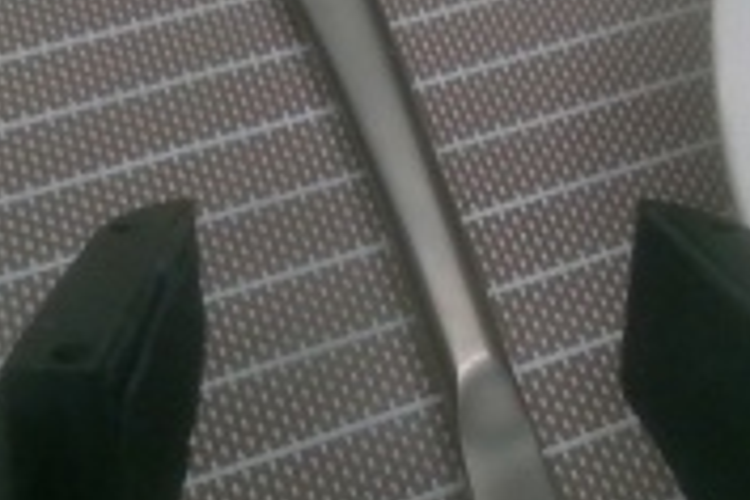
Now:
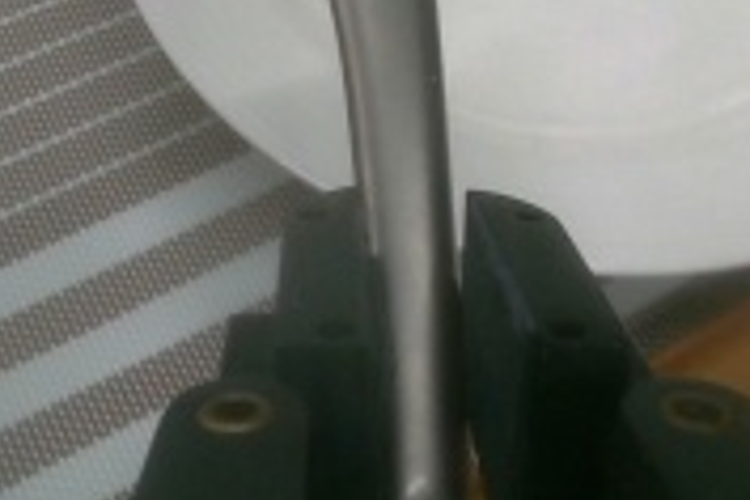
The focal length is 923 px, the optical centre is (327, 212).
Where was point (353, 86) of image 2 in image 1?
moved
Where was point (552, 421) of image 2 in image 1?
on the gripper
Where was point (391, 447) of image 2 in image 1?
on the gripper
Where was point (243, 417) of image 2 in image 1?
on the gripper
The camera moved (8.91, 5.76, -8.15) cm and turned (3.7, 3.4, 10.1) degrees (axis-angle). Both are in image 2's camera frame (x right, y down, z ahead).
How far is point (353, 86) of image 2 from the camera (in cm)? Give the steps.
Match in image 1: it moved, so can't triangulate
Depth ~ 10.0 cm
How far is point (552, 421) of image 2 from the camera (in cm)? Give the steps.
Match in image 1: it moves with the camera, so can't triangulate
Depth ~ 7.4 cm
